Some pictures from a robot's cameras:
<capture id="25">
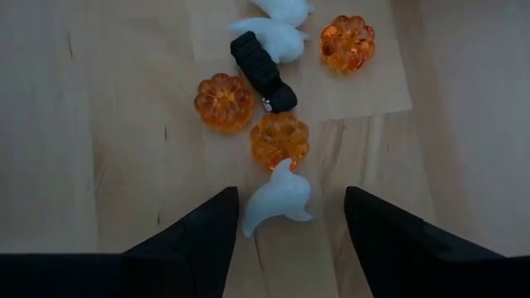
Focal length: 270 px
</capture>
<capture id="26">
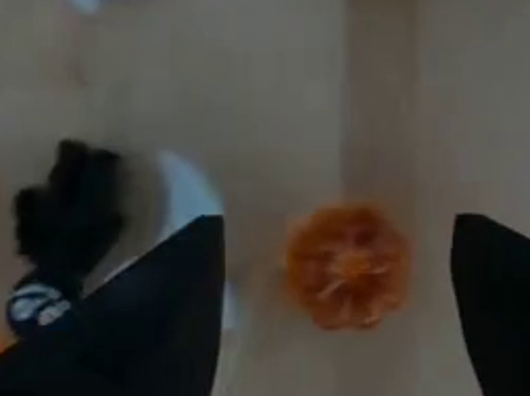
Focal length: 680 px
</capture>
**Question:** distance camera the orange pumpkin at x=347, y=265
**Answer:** Approximately 12.4 cm.

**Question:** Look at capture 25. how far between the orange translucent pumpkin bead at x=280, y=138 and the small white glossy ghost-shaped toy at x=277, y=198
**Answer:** About 2.3 cm apart.

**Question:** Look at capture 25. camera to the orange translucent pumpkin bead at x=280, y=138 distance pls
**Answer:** 10.4 cm or so.

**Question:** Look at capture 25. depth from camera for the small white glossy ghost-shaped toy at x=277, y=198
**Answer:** Looks like 10.3 cm.

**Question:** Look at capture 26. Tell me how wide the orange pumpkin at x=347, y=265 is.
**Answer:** Probably around 2.3 cm.

